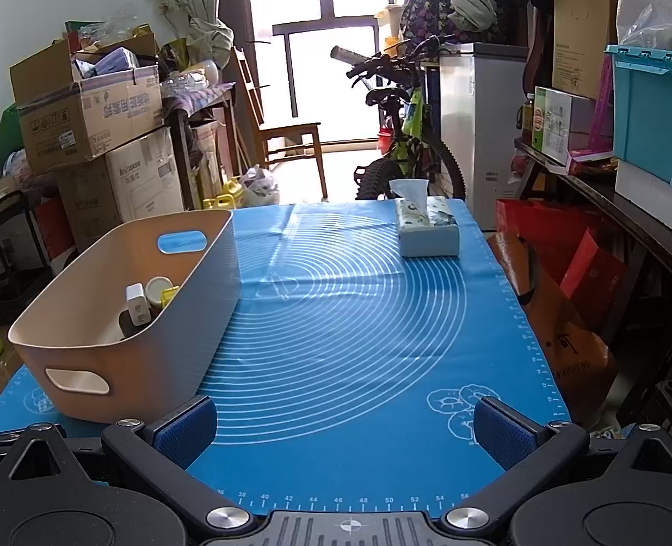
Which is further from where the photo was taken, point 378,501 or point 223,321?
point 223,321

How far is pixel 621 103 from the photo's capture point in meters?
0.694

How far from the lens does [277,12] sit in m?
2.819

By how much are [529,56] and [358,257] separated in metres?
1.173

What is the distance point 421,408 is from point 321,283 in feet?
0.871

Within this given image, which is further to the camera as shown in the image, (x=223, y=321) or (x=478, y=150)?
(x=478, y=150)

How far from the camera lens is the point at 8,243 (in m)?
1.089

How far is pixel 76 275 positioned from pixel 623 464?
0.563 metres

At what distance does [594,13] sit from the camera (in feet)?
2.543

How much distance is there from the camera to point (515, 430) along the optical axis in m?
0.098

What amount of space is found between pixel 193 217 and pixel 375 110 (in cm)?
310.7

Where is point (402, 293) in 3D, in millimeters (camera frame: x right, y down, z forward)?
(89, 27, 536)

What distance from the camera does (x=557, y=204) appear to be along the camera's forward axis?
4.106 ft

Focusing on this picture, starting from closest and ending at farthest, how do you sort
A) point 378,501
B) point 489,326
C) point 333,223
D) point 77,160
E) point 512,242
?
1. point 378,501
2. point 489,326
3. point 333,223
4. point 512,242
5. point 77,160

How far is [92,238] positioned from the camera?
1.177m

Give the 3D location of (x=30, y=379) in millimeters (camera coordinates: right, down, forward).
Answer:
(-425, 135, 433)

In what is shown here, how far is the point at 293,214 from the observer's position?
32.77 inches

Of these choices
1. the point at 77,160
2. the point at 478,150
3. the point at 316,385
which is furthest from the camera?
the point at 478,150

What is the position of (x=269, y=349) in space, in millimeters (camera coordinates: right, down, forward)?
(-77, 87, 457)

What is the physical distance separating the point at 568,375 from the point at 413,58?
131.9cm

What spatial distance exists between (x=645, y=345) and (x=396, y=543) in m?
1.019

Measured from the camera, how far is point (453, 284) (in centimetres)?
54.2
